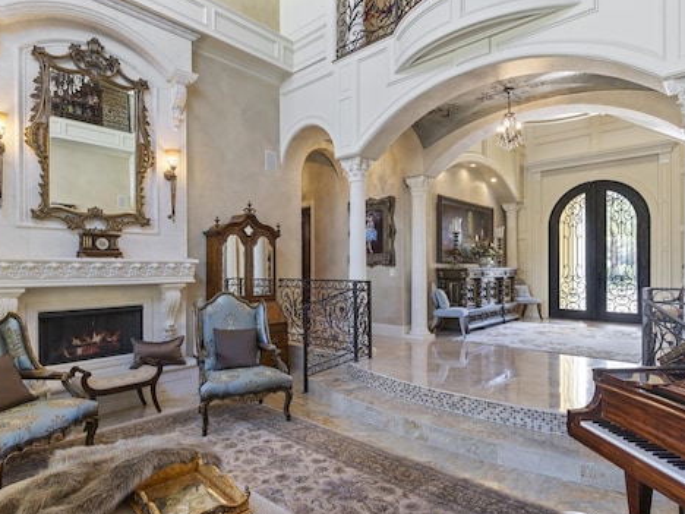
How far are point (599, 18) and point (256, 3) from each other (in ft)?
15.2

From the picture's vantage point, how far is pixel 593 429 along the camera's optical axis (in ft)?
6.13

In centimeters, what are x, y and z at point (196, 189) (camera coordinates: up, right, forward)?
(88, -191, 550)

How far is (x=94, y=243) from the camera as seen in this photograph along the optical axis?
4454 mm

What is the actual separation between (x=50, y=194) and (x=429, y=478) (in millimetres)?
4398

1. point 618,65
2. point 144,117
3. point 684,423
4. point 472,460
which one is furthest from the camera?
point 144,117

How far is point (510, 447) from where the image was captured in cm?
300

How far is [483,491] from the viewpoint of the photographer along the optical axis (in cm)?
262

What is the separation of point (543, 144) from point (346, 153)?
591 centimetres

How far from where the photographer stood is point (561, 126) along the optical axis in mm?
9135

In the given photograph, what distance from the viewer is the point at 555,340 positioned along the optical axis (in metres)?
6.61

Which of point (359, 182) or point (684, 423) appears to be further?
point (359, 182)

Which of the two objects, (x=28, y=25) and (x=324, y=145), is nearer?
(x=28, y=25)

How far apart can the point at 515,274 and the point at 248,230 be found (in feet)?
21.5

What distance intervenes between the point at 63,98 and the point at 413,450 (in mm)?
4822

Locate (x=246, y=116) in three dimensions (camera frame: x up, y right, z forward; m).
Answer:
(2.00, -1.38, 6.07)

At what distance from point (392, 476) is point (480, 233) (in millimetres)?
7260

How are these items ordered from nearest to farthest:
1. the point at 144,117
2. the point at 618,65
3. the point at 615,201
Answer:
the point at 618,65 < the point at 144,117 < the point at 615,201

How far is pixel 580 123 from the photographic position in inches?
350

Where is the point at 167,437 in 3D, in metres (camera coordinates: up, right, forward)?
(-0.88, -0.86, 2.01)

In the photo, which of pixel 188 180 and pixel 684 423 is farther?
pixel 188 180

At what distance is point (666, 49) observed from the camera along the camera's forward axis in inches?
135

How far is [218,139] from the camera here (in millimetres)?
5763
